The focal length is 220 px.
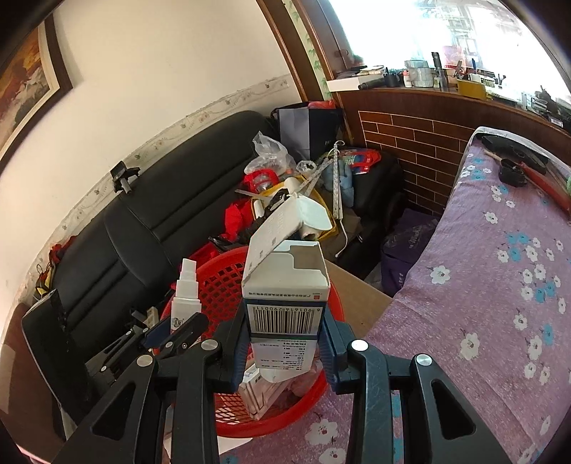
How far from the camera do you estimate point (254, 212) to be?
81.8cm

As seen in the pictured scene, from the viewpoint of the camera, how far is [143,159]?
934 millimetres

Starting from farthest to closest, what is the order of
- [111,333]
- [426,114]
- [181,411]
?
[111,333], [426,114], [181,411]

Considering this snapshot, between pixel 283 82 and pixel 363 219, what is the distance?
110.7 cm

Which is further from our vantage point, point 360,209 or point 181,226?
point 181,226

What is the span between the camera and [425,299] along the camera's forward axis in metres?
0.174

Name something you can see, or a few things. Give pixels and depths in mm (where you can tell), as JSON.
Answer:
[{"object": "bottle", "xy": [186, 289], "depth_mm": 188}, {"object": "sofa", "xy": [150, 228], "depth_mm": 858}, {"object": "carton", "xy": [286, 303], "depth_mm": 87}, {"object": "basket", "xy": [221, 282], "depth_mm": 277}, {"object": "flat packet", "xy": [257, 396], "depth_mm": 157}, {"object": "flowered cloth", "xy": [500, 286]}]

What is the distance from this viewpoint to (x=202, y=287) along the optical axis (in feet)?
0.872

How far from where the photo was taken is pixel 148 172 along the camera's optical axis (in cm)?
87.6

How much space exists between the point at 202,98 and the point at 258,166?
0.608m

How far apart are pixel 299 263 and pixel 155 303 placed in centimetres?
102.0

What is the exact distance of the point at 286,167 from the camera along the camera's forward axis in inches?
34.90

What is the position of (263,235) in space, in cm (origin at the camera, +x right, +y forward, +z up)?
(-0.8, 9.1, 0.5)

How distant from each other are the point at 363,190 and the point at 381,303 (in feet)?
1.790

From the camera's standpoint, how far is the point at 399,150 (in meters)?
0.787

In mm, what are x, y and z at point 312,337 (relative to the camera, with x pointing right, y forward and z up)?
(15, 99, -44)

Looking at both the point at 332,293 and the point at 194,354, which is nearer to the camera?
the point at 194,354

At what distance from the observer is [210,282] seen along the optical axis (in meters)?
0.270
